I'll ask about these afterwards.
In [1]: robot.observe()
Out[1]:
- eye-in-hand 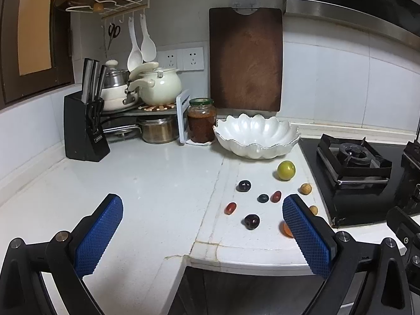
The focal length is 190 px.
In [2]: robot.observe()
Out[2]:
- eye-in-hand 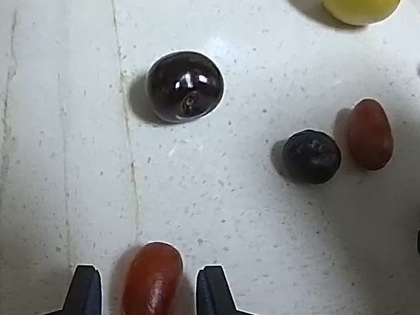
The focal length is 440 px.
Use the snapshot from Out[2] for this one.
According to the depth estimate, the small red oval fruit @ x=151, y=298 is 125 mm from the camera.
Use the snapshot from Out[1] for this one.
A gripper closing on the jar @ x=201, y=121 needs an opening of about 95 mm.
